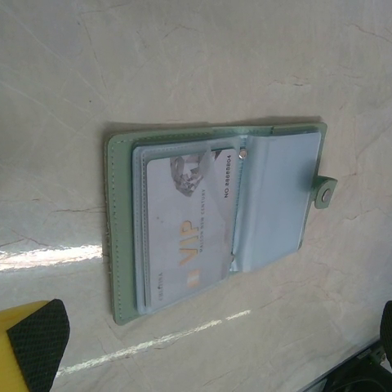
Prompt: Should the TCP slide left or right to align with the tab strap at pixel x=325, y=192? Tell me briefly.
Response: Confirmed: right.

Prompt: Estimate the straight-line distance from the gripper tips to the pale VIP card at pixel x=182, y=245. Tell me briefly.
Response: About 8.5 cm straight-line.

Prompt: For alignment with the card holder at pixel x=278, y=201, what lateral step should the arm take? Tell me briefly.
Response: 3.8 cm to the right, roughly.

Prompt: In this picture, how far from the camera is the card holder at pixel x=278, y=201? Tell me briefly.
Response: 21.5 cm, roughly.

